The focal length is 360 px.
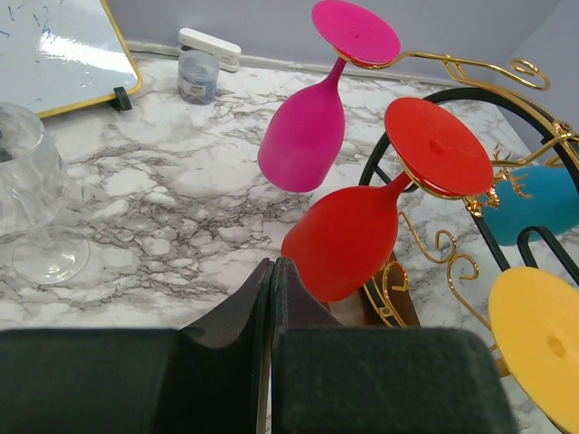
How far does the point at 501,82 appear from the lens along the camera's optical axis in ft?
2.957

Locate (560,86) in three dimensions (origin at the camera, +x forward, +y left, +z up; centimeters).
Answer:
(77.9, -59.4, 30.1)

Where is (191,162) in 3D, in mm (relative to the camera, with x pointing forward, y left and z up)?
(486, 139, 82)

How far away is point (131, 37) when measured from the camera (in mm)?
576

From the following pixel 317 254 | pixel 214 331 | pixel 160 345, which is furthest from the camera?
pixel 317 254

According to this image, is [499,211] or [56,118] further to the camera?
[56,118]

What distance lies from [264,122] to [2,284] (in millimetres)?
400

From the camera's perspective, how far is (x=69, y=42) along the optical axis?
439mm

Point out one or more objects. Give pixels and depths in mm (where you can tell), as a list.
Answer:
- small jar (198, 75): 514 mm
- clear wine glass (27, 173)
- red glass (349, 239)

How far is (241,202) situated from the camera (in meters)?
0.477

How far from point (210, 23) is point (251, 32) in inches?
2.89

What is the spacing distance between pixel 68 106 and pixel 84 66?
0.058 meters

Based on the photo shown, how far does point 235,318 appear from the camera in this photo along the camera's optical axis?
0.084 meters

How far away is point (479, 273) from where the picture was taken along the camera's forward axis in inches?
21.63

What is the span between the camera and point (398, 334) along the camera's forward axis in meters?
0.033

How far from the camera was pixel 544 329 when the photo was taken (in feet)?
0.503

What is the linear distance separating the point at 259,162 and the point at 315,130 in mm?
81

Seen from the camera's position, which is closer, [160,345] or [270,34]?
[160,345]
